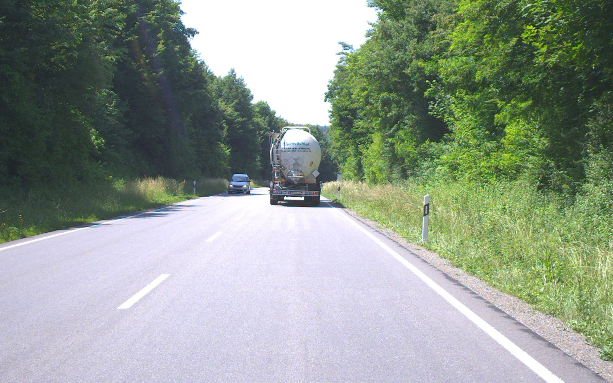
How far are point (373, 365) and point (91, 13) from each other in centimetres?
4001

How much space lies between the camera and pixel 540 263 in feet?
54.6

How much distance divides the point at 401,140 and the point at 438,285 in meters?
55.0

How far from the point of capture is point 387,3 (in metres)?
60.2

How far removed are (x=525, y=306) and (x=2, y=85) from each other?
28779mm

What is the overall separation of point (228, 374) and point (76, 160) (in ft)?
145

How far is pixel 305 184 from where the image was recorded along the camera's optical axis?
52.8 meters

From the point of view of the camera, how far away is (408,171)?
70990 mm

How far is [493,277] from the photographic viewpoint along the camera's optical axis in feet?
54.0

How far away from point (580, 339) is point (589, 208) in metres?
14.9

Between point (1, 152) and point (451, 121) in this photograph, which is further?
point (451, 121)

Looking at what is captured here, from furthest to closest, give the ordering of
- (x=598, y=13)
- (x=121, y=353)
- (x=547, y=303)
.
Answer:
(x=598, y=13) > (x=547, y=303) > (x=121, y=353)

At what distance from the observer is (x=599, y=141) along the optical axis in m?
25.8

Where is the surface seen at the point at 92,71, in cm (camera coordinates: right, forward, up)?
(-967, 4986, 529)

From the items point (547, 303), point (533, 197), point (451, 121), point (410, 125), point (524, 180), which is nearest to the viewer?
point (547, 303)

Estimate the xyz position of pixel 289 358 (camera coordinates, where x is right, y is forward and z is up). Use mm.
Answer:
(-121, 9024, -1401)

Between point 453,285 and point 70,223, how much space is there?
57.2 feet

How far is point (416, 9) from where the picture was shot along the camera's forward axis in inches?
2253

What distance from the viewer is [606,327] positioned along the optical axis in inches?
421

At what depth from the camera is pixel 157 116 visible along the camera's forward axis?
262 feet

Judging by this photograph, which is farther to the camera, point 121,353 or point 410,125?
point 410,125

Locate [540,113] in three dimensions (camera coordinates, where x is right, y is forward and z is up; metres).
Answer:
(7.02, 32.57, 2.18)

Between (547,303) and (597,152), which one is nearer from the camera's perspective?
(547,303)
